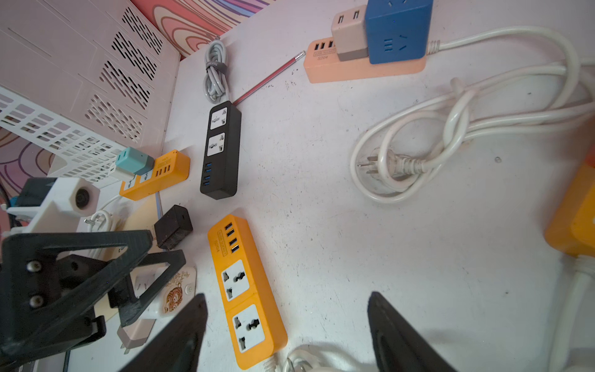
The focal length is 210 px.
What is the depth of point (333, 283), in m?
0.231
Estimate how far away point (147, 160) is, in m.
0.394
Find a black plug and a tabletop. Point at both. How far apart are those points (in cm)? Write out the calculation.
Black plug: at (173, 226), depth ≈ 33.0 cm
Tabletop: at (322, 192), depth ≈ 27.3 cm
Difference in the image plane ≈ 23.1 cm
Depth difference = 33.0 − 27.3 = 5.7 cm
Distance = √(difference in the image plane² + depth difference²) = √(23.1² + 5.7²) = 23.8 cm
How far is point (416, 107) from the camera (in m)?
0.241
